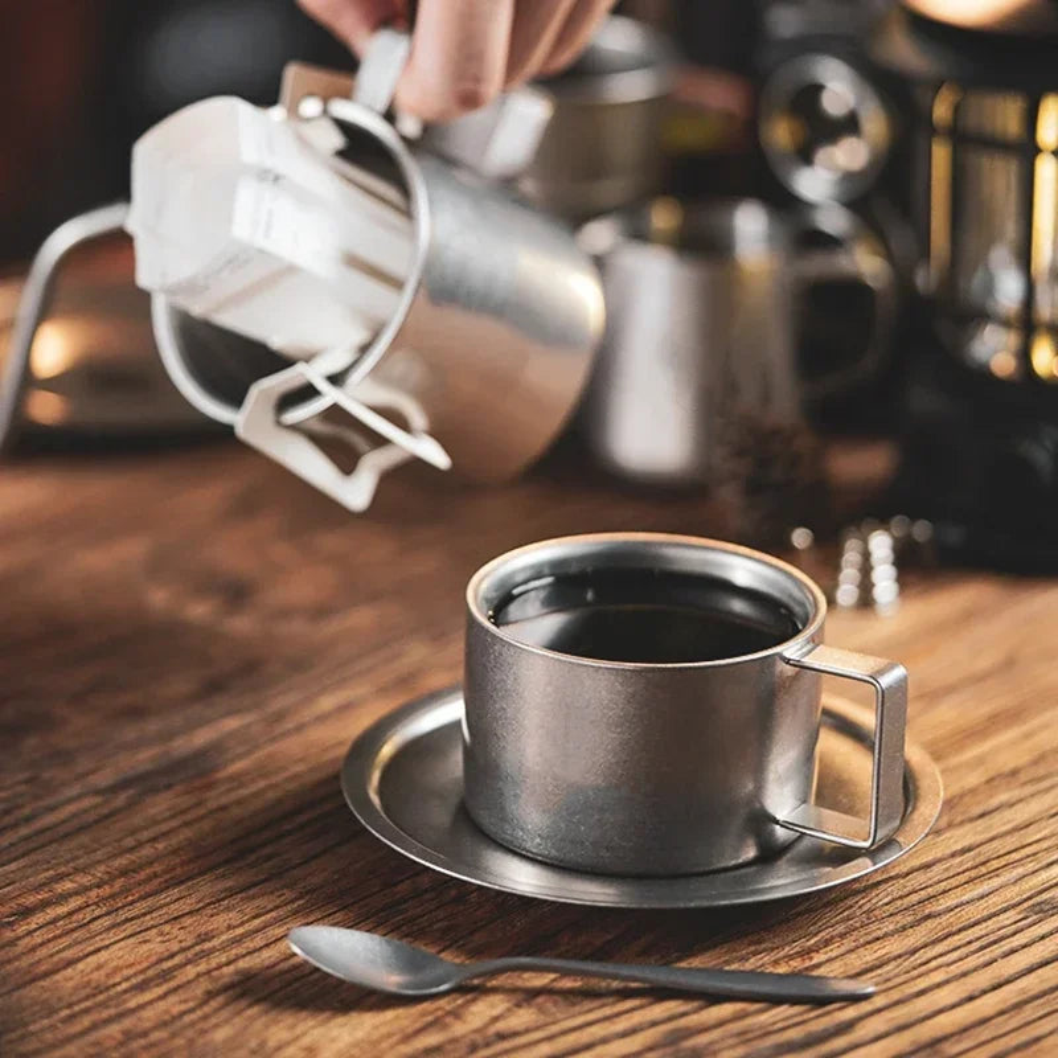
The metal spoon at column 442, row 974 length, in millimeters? I'd guess 128 mm.
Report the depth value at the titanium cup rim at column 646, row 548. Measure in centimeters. Approximately 69 cm.
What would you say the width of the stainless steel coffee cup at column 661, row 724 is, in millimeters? roughly 77 mm
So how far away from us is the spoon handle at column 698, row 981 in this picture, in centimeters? I'd estimate 61 cm.
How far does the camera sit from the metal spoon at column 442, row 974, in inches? I'd say 24 in.
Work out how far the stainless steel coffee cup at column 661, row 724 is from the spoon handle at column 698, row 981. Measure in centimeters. They're about 6 cm apart.
